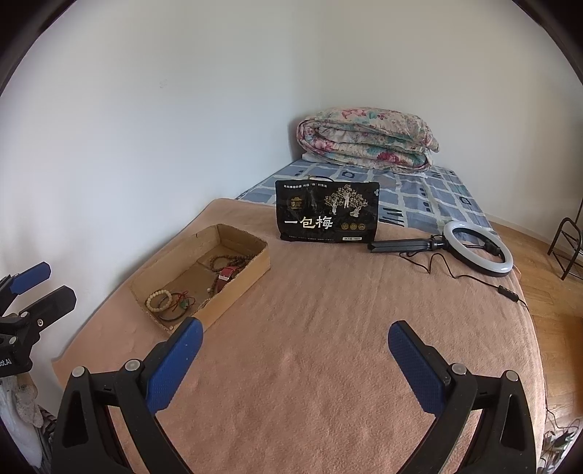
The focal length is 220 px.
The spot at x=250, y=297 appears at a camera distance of 16.2in.
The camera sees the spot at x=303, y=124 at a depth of 40.5in.
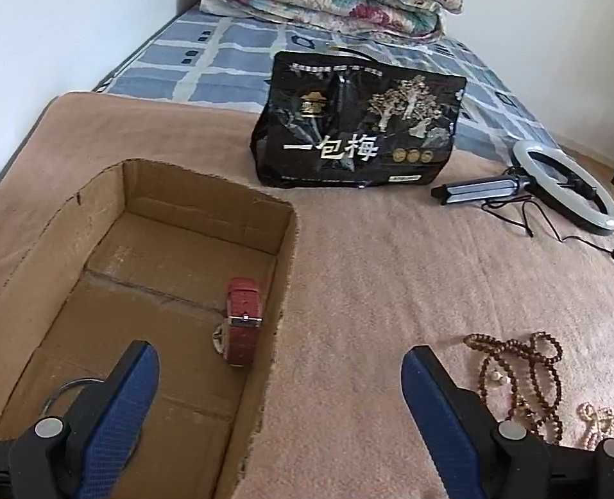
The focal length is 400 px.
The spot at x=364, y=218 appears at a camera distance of 16.8in.
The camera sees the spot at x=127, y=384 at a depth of 3.4in.
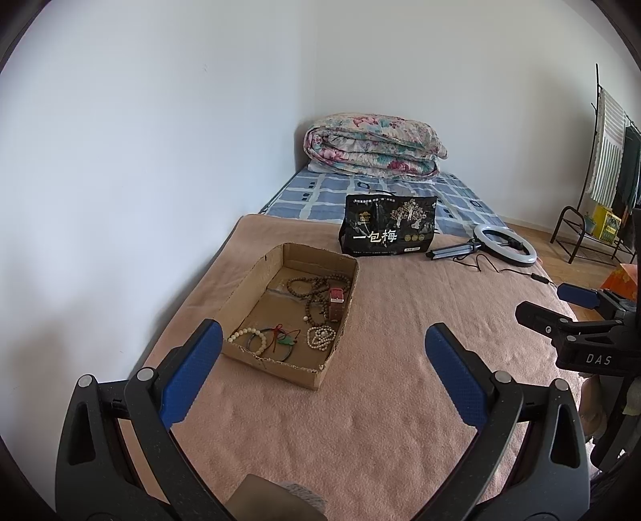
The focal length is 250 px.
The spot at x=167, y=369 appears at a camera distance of 2.8in.
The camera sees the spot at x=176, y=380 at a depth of 2.7in.
